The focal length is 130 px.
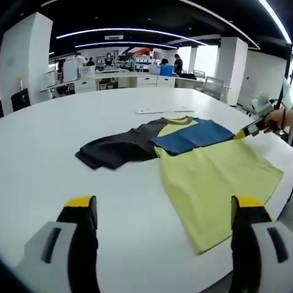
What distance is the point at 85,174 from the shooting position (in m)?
0.25

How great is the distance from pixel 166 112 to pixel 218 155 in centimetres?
32.7

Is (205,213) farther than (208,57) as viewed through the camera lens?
No

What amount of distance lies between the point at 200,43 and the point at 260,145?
6.61 metres

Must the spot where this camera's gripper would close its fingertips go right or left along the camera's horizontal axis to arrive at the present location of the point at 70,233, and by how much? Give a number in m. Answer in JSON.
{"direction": "left", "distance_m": 0.062}

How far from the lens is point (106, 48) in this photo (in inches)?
197.87

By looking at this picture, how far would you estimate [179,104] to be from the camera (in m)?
0.67

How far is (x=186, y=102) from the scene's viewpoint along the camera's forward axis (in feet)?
2.37

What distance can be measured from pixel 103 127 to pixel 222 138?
407mm

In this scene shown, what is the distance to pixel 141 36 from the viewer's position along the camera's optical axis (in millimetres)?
4629

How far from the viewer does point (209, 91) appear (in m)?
2.48

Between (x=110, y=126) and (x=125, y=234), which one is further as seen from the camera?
(x=110, y=126)

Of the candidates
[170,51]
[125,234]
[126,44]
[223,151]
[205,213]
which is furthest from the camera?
[170,51]

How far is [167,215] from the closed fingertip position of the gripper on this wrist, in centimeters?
9.1

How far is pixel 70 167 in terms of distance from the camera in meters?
0.26

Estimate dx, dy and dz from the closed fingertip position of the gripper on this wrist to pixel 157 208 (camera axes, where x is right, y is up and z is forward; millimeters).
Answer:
(4, -55, 74)

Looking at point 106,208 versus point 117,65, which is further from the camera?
point 117,65

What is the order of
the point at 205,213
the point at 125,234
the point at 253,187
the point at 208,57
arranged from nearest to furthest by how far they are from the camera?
the point at 125,234
the point at 205,213
the point at 253,187
the point at 208,57

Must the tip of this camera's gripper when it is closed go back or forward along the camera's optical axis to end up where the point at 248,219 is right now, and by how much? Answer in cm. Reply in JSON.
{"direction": "back", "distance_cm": 7.1}

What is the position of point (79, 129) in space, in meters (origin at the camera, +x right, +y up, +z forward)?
(-0.242, 0.060, 0.413)

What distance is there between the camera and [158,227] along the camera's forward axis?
170mm

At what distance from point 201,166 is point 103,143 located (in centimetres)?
24.2

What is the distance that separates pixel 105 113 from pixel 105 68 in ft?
17.08

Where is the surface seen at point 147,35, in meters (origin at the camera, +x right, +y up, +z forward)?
(-0.199, 5.387, 4.594)

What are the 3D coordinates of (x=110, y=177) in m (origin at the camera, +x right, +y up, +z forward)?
(-0.075, -0.062, 0.251)

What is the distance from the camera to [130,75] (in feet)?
7.00

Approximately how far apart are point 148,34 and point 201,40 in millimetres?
2533
